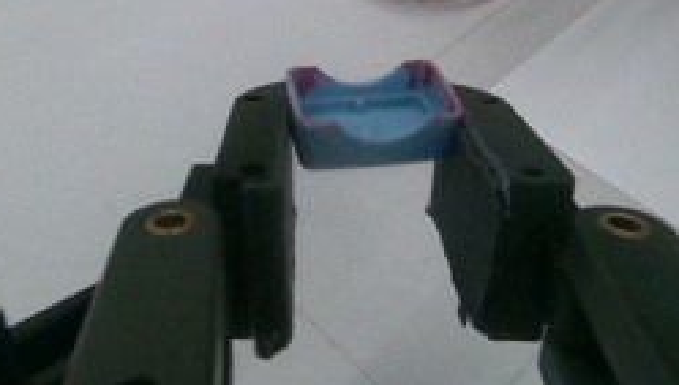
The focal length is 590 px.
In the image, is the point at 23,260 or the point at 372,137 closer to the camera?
the point at 372,137

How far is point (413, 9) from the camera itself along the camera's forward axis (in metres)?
0.241

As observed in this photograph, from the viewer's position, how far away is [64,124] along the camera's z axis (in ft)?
0.684

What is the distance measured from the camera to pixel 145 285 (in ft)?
0.207

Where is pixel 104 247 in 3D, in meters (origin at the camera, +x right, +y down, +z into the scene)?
(-0.071, 0.017, 0.178)

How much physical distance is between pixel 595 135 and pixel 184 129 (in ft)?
0.458

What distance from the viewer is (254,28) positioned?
0.237m

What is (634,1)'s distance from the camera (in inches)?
9.44

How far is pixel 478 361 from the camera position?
154 mm

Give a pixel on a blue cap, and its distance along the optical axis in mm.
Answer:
(374, 116), 85 mm

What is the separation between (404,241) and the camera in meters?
0.176

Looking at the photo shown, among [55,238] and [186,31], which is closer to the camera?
[55,238]

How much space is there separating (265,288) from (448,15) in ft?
0.613

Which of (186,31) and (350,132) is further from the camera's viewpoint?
(186,31)

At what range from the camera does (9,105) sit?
21.5cm

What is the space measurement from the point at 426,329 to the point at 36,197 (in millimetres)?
130

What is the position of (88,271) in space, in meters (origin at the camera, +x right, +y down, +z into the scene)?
(-0.074, 0.023, 0.173)

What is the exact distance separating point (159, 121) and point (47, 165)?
40 mm
